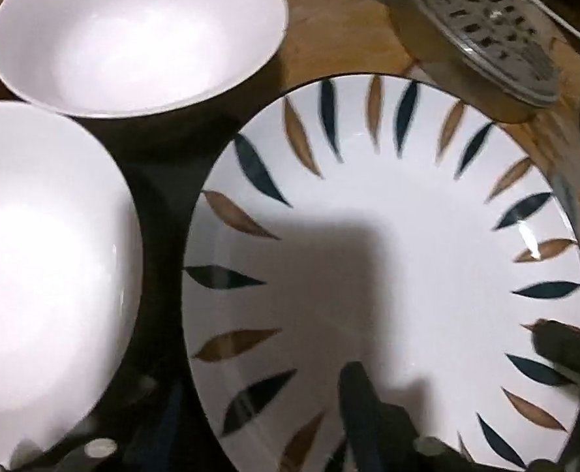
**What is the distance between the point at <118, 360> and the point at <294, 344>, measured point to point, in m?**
About 0.071 metres.

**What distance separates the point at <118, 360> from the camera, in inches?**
About 3.4 inches.

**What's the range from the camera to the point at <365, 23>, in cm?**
About 22.8 centimetres.

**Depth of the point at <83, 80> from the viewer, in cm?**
About 14.4 centimetres.

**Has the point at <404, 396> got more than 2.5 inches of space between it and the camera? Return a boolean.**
True

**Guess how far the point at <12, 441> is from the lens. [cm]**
About 7.8 centimetres.

